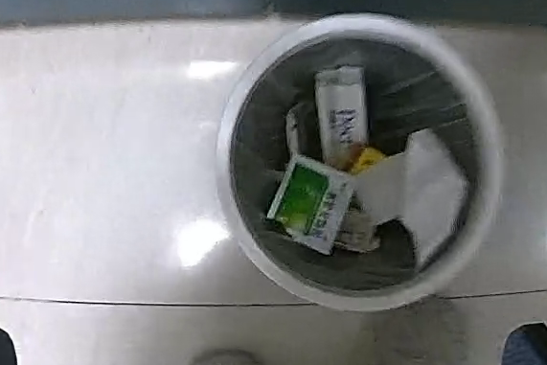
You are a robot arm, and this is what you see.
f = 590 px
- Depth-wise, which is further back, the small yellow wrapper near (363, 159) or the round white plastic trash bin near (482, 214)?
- The small yellow wrapper is the farther one.
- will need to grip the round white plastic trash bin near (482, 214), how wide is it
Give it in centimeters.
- The round white plastic trash bin near (482, 214): about 24.5 cm.
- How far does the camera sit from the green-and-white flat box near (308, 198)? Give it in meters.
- 0.576 m or so.
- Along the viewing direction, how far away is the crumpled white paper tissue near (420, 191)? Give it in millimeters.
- Roughly 510 mm from the viewpoint.
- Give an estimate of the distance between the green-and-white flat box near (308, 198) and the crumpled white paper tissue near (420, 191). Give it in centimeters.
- I'd say 11.5 cm.
